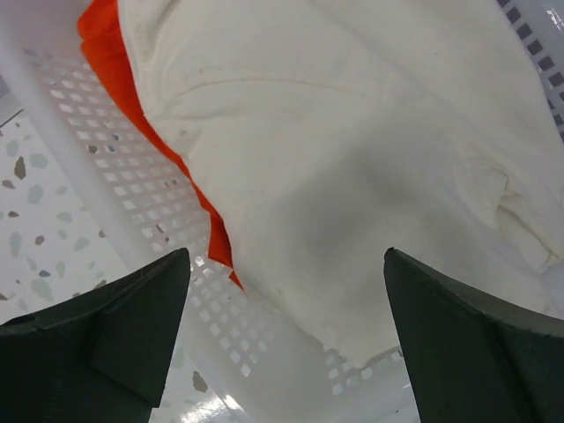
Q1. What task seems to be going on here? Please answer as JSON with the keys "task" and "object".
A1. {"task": "handling laundry in a basket", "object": "cream cloth"}

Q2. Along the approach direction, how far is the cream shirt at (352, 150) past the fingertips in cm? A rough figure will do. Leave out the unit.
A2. 7

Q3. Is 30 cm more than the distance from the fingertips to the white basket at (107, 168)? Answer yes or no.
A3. yes

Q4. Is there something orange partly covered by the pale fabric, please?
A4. Yes, there is.

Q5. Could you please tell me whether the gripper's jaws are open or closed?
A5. The gripper's jaws are open.

